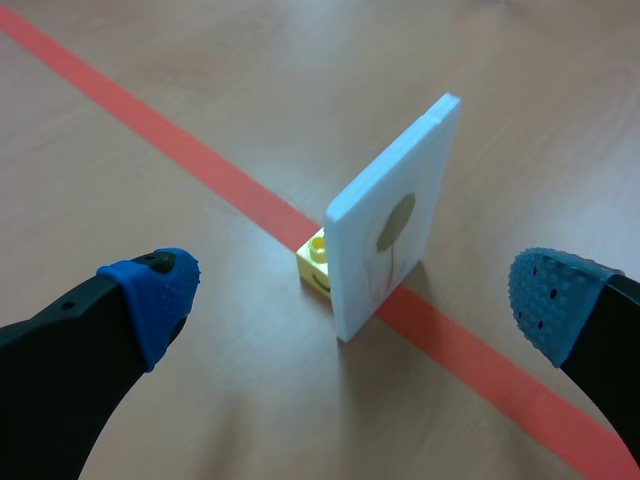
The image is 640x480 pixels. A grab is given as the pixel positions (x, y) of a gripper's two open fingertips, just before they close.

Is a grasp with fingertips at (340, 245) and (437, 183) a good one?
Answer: No

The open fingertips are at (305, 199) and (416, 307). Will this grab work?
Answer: Yes

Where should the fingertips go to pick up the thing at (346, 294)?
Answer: [[294, 296], [462, 160]]

